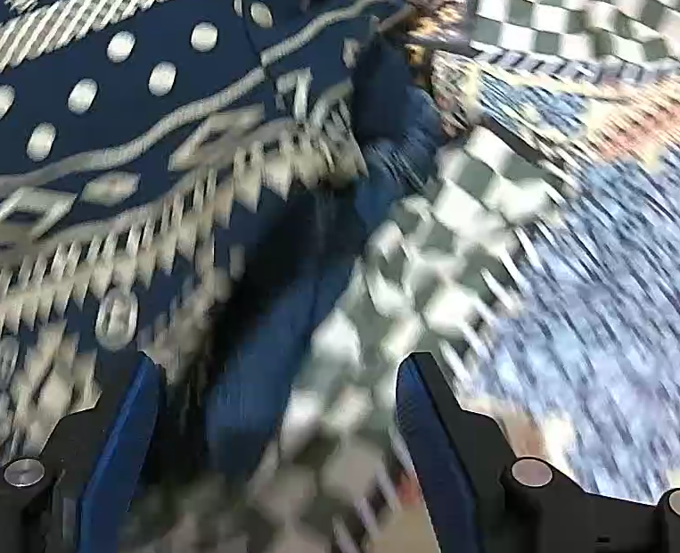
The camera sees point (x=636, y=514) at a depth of 73 mm.
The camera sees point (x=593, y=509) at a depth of 70 mm.
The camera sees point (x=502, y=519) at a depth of 73 mm.
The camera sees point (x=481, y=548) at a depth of 69 mm.
